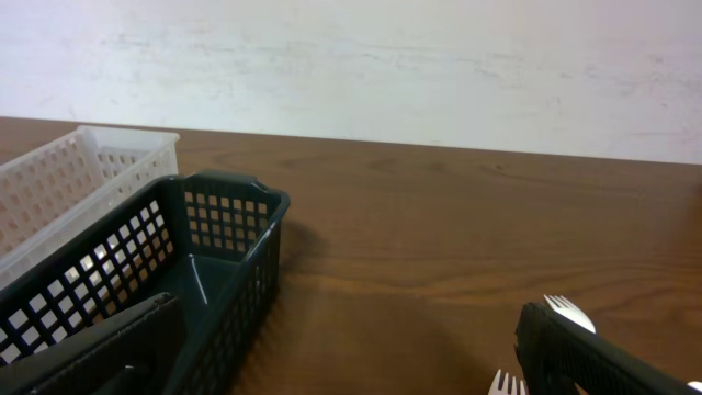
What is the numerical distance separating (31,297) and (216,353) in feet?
0.388

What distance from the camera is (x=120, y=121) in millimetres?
632

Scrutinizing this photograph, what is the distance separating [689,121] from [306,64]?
60.3 cm

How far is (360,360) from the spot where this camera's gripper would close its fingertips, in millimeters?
196

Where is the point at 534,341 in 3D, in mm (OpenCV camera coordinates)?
(46, 36, 87)

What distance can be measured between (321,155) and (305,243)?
22.0 centimetres

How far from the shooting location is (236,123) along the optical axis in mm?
616

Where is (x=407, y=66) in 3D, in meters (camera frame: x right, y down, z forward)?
(0.091, -0.196, 0.540)

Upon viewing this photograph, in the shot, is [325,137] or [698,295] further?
[325,137]

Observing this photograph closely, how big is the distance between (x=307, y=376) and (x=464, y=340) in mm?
128

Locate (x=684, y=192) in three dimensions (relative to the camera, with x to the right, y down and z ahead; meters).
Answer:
(0.485, -0.005, 0.507)

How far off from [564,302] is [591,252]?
10.1 cm

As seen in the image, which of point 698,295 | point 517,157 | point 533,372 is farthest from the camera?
point 517,157

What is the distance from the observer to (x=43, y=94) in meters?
0.617

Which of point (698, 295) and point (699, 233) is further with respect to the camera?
point (699, 233)

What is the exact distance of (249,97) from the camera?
1.926ft

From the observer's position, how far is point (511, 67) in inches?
20.79

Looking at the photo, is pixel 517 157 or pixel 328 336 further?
pixel 517 157

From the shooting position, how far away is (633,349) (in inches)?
11.18

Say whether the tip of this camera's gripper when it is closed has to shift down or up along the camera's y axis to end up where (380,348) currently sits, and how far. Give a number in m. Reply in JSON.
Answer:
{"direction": "down", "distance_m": 0.085}

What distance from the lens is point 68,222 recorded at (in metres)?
0.260

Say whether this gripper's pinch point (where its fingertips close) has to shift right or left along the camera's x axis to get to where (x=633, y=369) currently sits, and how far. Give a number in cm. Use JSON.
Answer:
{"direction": "right", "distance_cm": 4.9}

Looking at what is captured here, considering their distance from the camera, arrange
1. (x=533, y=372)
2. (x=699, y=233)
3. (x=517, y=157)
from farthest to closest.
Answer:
(x=517, y=157) → (x=699, y=233) → (x=533, y=372)

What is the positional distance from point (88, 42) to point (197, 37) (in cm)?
18.4

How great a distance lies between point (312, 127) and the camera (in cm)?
60.9

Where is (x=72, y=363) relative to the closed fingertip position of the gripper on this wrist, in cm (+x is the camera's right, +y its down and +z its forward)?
(-4.6, -0.7, -3.5)

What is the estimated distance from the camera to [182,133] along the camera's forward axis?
627mm
